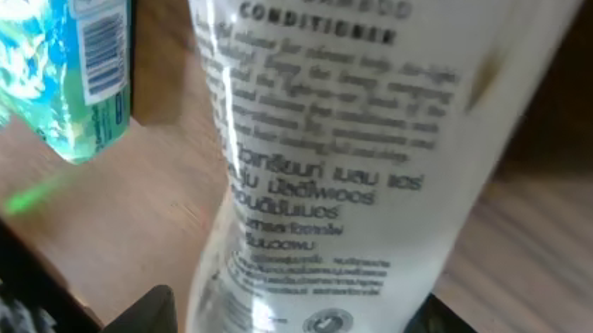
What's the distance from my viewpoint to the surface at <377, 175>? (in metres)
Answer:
0.063
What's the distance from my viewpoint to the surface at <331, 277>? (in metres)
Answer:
0.072
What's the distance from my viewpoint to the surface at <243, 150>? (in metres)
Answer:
0.062
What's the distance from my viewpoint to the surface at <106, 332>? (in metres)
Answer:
0.073
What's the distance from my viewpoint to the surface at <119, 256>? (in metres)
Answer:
0.255
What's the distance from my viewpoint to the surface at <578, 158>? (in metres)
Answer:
0.083
